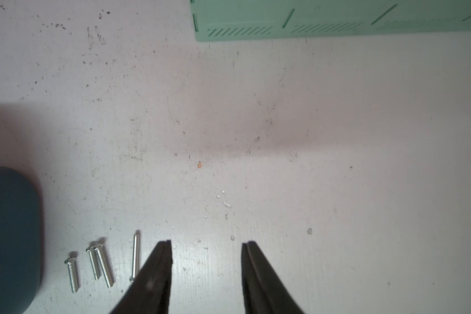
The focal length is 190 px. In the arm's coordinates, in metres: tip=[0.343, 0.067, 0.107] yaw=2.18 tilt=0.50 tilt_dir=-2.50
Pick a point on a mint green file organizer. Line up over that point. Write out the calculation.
Mint green file organizer: pixel (329, 6)
Where the gripper would land: (213, 202)
Gap right in the picture ≈ 0.091 m
Gap up in the picture ≈ 0.157 m
Picture right, in the arm's axes = (cos(yaw), sin(yaw)) = (cos(2.18), sin(2.18)) = (-0.572, 0.820)
Picture up, in the arm's axes = (-sin(yaw), cos(yaw)) = (-0.820, -0.572)
Move = gap right · picture right + gap up · picture up = 0.091 · (-0.572, 0.820) + 0.157 · (-0.820, -0.572) = (-0.181, -0.015) m
Target = tip + move = (0.343, 0.067) + (-0.181, -0.015) = (0.162, 0.052) m
Length of the move = √((-0.181)² + (-0.015)²) = 0.182 m
Lined up already (within 0.02 m)? 0.182 ≥ 0.02, so no
